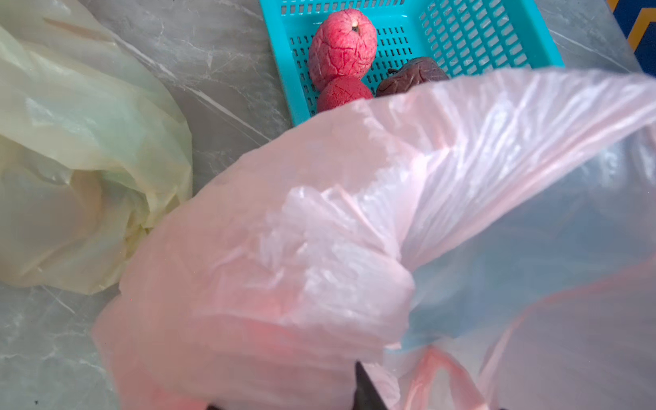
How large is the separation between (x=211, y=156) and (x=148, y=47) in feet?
0.432

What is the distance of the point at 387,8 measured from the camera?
358 millimetres

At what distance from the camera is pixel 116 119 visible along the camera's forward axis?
15.1 centimetres

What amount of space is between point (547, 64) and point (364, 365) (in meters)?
0.320

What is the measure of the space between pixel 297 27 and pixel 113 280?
31.5cm

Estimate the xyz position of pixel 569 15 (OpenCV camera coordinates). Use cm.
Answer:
(39.6, -29.4, 49.6)

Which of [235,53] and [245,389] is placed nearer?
[245,389]

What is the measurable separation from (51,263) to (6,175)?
2.47 inches

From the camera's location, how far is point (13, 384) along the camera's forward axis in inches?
7.07

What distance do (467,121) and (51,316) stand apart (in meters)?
0.308

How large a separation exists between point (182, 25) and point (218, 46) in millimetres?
44

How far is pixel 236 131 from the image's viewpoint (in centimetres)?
27.6

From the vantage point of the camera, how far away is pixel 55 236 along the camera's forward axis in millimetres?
141

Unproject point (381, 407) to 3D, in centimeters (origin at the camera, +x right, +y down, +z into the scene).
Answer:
(1.3, 4.7, 6.8)

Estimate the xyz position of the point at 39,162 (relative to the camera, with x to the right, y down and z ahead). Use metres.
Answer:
(-0.148, -0.020, 0.122)

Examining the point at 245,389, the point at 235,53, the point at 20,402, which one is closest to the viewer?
the point at 245,389

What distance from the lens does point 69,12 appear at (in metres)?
0.170

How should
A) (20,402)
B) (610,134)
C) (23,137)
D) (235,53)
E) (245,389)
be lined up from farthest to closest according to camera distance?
(235,53)
(20,402)
(23,137)
(610,134)
(245,389)

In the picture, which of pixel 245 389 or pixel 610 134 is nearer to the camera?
pixel 245 389

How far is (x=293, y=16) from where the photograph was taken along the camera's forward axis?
0.309 meters

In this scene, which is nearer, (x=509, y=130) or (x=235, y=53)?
(x=509, y=130)

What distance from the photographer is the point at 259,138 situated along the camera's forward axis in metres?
0.282

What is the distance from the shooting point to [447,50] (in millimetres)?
348
